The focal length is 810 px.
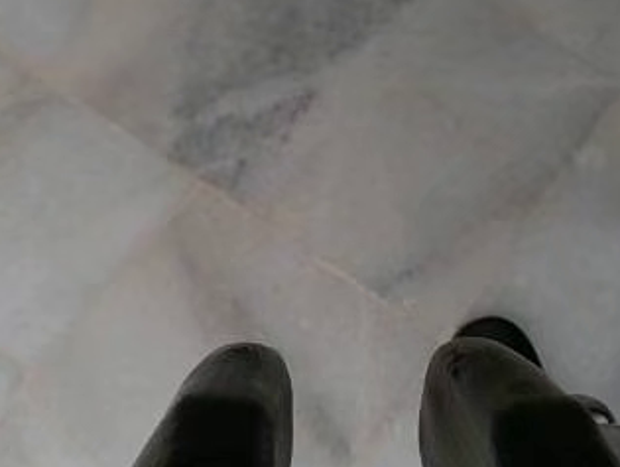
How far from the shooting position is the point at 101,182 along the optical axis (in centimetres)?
72.3

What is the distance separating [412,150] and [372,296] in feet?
0.414

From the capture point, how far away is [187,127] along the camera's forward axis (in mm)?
713

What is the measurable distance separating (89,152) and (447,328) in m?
0.354

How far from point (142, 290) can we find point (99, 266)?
0.153 ft

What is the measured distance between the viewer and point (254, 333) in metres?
0.686

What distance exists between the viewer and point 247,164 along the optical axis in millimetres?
701

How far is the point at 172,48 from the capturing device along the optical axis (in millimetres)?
723

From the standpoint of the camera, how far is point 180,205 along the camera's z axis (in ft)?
2.323

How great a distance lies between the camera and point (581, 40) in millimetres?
666

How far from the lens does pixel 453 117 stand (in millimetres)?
676

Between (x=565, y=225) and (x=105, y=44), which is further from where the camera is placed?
(x=105, y=44)

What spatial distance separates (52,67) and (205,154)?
169 millimetres

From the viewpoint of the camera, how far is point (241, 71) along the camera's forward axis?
710 millimetres

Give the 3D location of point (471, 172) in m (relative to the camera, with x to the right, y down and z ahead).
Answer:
(0.133, -0.049, 0.669)

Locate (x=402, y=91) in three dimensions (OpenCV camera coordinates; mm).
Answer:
(77, -118, 685)

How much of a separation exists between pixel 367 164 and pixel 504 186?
0.378ft

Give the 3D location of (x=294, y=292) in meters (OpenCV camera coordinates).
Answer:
(-0.014, 0.051, 0.683)

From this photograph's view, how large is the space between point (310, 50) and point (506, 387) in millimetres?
646
